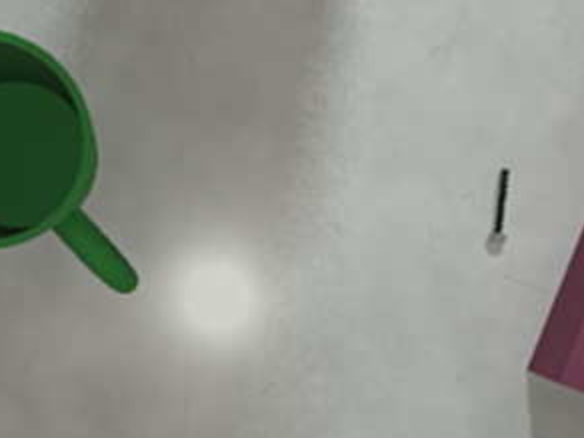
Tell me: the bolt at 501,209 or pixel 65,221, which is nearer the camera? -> Pixel 65,221
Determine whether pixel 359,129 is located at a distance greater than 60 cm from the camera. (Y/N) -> N
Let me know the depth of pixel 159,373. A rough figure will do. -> 39 cm
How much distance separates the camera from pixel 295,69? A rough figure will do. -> 40 cm
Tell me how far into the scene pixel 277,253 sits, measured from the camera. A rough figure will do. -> 40 cm
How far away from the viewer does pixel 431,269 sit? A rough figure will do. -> 41 cm
